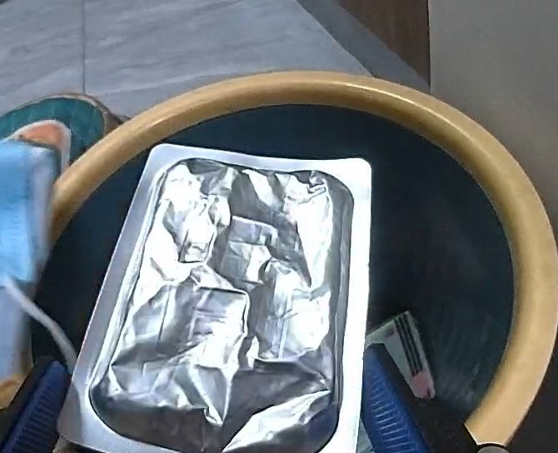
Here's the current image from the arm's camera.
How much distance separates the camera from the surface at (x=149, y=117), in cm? about 29.1 cm
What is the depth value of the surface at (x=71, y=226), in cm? about 26.4 cm
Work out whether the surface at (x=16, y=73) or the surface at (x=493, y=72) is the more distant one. the surface at (x=16, y=73)
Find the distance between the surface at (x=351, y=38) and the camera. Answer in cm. about 74.1 cm
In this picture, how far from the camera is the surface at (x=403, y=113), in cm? about 26.4 cm
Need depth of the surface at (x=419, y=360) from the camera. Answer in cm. about 35.6 cm
